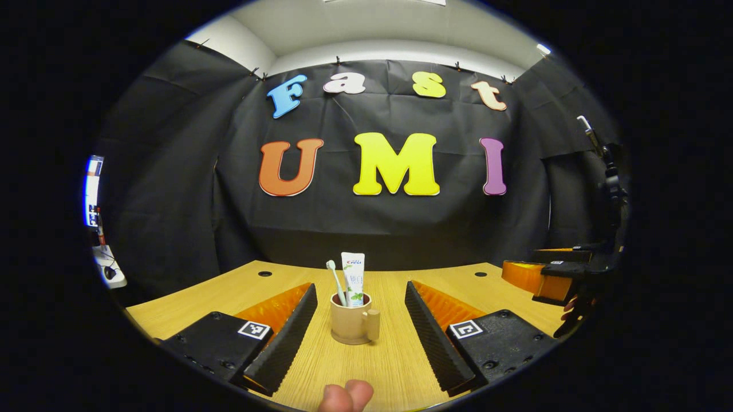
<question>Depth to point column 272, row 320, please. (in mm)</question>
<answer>81 millimetres</answer>
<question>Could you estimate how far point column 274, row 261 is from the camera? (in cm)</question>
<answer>70.1 centimetres</answer>
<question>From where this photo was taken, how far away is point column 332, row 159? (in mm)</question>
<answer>718 millimetres</answer>
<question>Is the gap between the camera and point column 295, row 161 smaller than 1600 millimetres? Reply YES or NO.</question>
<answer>YES</answer>
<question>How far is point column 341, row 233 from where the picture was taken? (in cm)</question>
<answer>68.9 centimetres</answer>
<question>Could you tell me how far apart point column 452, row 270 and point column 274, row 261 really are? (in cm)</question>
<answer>74.6 centimetres</answer>
